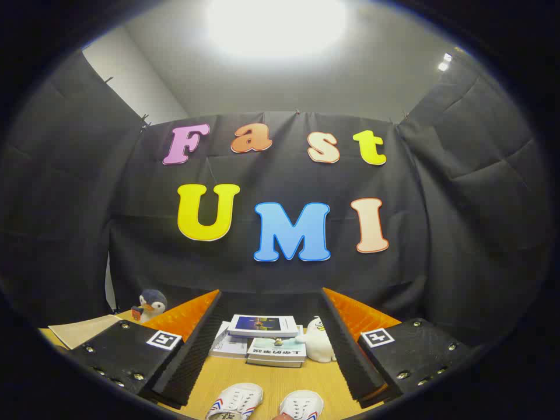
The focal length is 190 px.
Along the viewing direction, how far away is pixel <373, 146>? (Unit: millimetres) Just the number.
=> 1084
Straight-line distance, the books near <265, 343> to pixel <289, 119>? (Unit: millimetres) Just the number.
=> 1349
What's the 3D distance pixel <120, 141> to pixel <373, 146>? (Unit: millimetres) Just the number.
=> 1659
